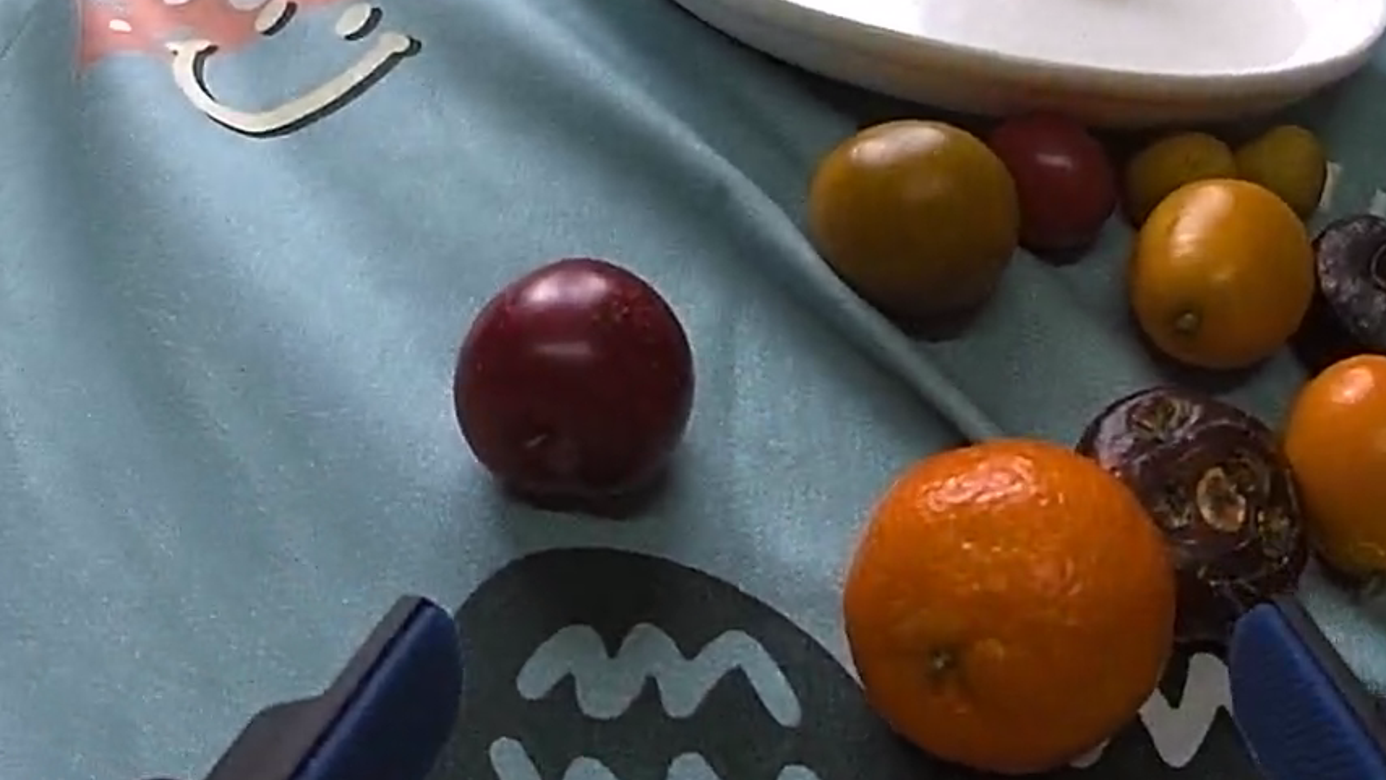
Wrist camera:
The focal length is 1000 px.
* **the cloth seen at (34, 302) depth:** 167 mm
* **gripper opening for the dark red plum seen at (573, 380):** 37 mm
* **closer to camera (the big orange seen at (1010, 605) vs the green tomato seen at (913, 213)):** the big orange
* **the dark red plum seen at (573, 380) z distance from camera:** 147 mm
